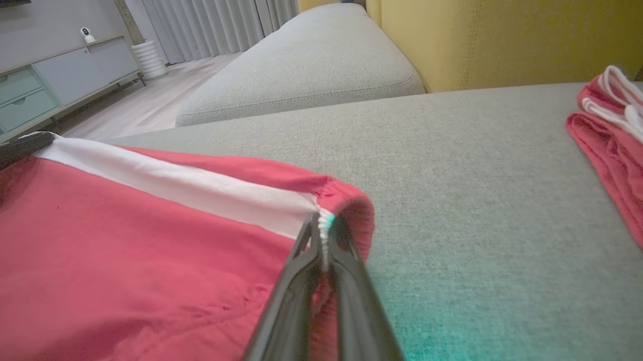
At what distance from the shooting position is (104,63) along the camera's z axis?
2140 millimetres

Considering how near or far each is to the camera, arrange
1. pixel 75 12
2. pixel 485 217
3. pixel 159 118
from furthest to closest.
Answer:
pixel 75 12
pixel 159 118
pixel 485 217

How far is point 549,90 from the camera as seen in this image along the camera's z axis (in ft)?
0.843

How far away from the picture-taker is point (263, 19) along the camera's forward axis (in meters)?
3.086

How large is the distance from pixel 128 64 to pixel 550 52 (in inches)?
128.73

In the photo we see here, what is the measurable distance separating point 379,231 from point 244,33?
3919 millimetres

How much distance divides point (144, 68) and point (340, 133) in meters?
3.524

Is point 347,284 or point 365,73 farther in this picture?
point 365,73

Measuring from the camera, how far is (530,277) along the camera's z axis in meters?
0.105

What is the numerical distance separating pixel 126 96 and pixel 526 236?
3249mm

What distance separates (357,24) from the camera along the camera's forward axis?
952 mm

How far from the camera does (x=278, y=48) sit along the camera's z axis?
73.3 cm

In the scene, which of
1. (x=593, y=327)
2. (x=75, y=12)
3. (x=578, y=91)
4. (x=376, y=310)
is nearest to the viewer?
(x=376, y=310)

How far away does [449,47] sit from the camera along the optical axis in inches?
16.06

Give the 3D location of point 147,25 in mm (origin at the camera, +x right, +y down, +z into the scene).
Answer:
(-2266, -2285, 3094)

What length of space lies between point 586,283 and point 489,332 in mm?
51

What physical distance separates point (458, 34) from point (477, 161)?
0.337 m

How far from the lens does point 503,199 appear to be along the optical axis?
0.138 metres

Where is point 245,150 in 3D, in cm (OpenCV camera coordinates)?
(-7.1, -4.7, 22.9)

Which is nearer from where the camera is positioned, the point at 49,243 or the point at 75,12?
the point at 49,243

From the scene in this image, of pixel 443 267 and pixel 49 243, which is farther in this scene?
pixel 49 243

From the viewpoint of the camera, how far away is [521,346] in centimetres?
8.8

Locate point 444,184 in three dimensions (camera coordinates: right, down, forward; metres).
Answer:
(0.076, -0.010, 0.153)
